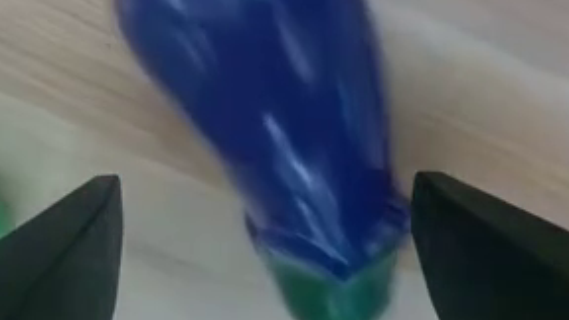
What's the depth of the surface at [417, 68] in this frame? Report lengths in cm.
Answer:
11.7 cm
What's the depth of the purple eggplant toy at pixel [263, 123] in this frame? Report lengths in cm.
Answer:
8.8 cm
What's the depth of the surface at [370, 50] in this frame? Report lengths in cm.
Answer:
9.3 cm
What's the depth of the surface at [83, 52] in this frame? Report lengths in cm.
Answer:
11.4 cm
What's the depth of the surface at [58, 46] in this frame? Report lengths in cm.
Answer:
11.4 cm
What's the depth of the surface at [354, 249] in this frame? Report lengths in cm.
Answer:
9.5 cm
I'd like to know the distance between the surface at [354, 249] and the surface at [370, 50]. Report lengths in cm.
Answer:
2.9 cm
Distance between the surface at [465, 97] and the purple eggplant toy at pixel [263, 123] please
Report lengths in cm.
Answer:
4.6 cm
